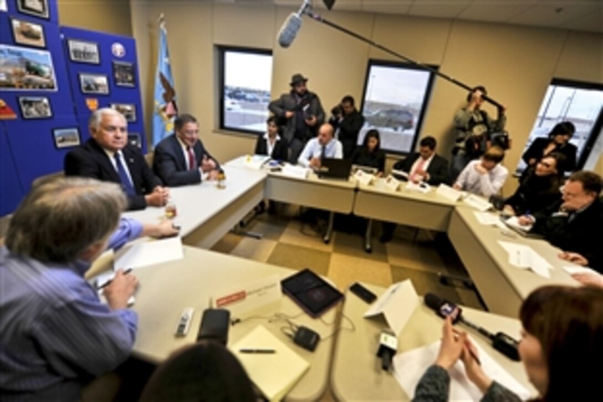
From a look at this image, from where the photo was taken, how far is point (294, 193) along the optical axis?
2.94m

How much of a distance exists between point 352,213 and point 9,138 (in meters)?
3.22

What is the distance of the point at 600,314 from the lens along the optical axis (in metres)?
0.50

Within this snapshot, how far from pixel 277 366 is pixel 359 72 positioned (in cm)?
433

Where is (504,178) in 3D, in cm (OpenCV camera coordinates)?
(211, -23, 288)

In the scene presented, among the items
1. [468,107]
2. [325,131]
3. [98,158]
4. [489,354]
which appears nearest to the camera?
[489,354]

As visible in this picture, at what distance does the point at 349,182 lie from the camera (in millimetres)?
2904

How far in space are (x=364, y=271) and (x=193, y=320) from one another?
1.95 m

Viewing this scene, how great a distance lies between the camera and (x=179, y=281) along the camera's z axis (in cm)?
115

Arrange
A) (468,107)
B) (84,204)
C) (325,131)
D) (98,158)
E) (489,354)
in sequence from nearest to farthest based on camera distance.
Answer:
(84,204) → (489,354) → (98,158) → (325,131) → (468,107)

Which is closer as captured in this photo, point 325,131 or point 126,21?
point 325,131

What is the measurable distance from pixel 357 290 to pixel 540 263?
1211 millimetres

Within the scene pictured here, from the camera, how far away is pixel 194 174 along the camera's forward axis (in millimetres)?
2234

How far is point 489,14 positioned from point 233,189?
154 inches

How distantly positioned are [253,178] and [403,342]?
6.46 feet

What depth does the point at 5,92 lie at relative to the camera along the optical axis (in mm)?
2340

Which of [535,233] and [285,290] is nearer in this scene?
[285,290]

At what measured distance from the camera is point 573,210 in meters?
1.87

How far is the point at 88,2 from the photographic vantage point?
361 centimetres

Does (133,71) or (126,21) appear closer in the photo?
(133,71)

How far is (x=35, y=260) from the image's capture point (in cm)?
68

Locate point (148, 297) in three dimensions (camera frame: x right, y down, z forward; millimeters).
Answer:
(-581, 366, 1052)

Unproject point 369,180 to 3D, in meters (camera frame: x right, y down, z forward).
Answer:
(0.72, -0.22, 2.94)
